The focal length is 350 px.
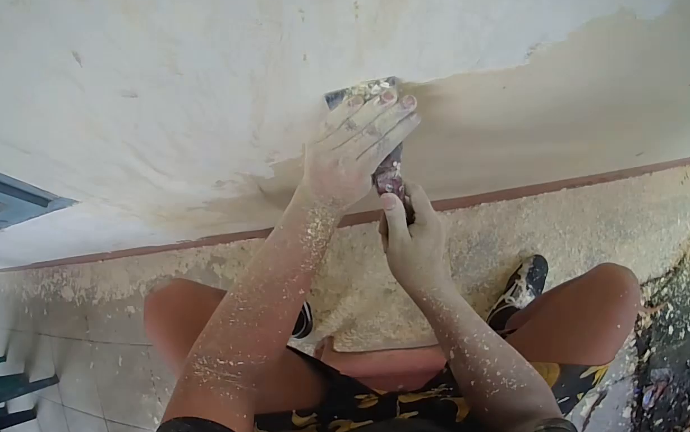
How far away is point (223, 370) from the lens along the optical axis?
0.280 m

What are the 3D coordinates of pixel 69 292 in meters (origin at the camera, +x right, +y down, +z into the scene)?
(-1.025, 0.293, 0.960)

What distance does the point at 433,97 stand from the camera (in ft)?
1.049

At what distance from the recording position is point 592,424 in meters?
0.642

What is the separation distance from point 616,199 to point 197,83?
102.0cm

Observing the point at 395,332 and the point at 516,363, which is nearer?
the point at 516,363

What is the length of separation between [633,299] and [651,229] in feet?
2.178

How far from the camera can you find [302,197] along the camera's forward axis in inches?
13.68

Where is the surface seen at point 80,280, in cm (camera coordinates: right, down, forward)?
(-95.8, 24.0, 96.8)

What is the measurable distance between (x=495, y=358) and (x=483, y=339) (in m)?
0.026

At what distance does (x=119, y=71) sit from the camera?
0.643 ft

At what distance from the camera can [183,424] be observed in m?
0.217

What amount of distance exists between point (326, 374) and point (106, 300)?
89.2 cm

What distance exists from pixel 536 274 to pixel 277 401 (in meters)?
0.639

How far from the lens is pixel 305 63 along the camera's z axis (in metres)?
0.242

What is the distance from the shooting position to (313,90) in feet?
0.922

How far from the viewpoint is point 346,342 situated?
0.808 metres

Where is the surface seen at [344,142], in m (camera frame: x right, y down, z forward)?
(0.000, -0.063, 0.294)

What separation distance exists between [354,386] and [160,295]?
30.7cm
